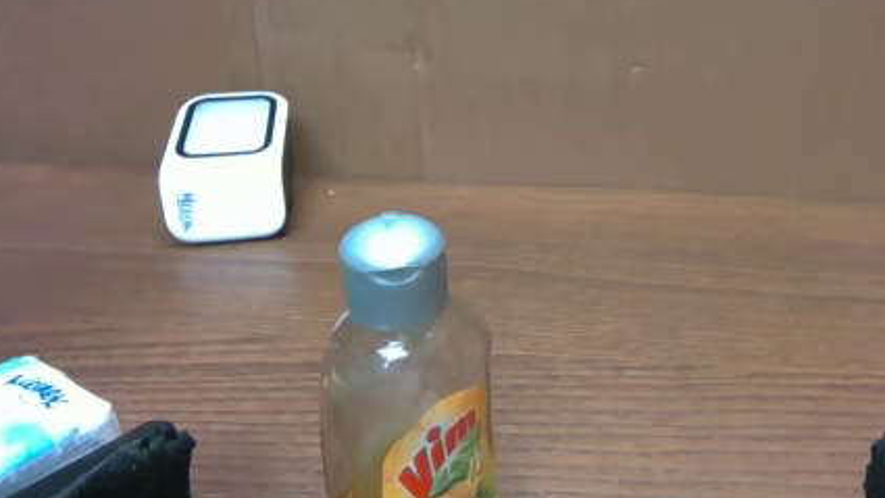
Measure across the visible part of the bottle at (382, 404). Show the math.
Physical size ~ 5.3 cm
Endpoints: (321, 408), (487, 398)
Size in the image = sqrt((487 - 321)**2 + (408 - 398)**2) = 166 px
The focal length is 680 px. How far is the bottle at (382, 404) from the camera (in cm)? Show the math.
Depth = focal length * physical size / size in the image = 680 * 5.3 / 166 = 21.7 cm
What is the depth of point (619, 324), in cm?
43.7
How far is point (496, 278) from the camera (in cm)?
48.8
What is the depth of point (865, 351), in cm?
41.1
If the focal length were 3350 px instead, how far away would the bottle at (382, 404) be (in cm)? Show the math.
Depth = focal length * physical size / size in the image = 3350 * 5.3 / 166 = 107.0 cm
